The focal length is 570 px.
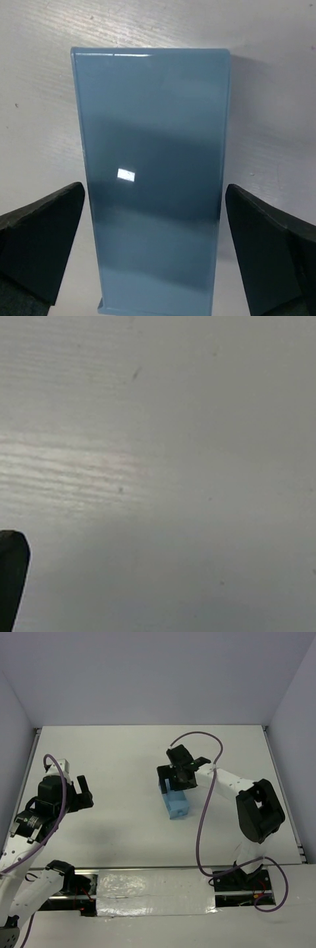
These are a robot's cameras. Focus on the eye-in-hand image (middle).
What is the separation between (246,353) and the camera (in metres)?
0.35

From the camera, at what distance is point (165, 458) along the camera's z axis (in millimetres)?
344

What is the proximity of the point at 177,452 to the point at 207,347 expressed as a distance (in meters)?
0.07

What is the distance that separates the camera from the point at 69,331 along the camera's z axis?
34.5cm

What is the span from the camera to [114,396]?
0.34m

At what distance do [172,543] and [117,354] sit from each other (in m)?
0.12

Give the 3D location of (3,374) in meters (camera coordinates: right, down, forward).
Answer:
(-0.089, -0.057, 0.339)

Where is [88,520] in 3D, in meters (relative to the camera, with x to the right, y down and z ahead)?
(-0.040, 0.027, 0.338)

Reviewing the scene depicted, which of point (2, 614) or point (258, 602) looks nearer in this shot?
point (2, 614)

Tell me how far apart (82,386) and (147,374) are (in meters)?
0.04

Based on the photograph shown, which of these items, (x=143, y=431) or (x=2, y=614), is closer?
(x=2, y=614)

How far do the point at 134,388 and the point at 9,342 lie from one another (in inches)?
3.02

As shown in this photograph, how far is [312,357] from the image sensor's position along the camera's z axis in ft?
1.17

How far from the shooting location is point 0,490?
0.33 m

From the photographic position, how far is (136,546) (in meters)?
0.34

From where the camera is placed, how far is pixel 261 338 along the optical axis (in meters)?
0.35

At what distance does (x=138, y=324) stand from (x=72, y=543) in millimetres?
137

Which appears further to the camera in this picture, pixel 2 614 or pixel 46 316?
pixel 46 316

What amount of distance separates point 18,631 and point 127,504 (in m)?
0.10

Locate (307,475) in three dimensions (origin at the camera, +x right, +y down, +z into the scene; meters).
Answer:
(0.094, 0.001, 0.352)

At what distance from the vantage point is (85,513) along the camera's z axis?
338mm
